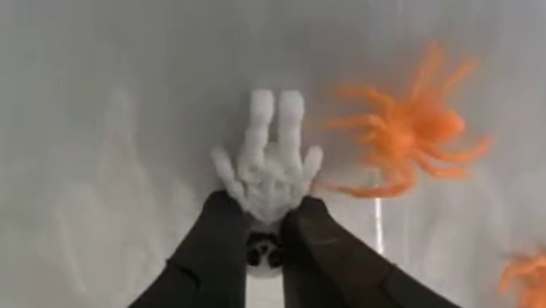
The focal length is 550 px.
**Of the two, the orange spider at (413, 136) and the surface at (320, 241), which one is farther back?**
the orange spider at (413, 136)

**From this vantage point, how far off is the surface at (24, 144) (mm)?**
approximately 103 mm

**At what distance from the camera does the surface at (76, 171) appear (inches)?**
approximately 4.2 in

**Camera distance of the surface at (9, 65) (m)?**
approximately 0.096 m

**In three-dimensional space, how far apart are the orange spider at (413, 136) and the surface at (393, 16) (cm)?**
approximately 2.3 cm

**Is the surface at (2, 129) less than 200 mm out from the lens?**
yes

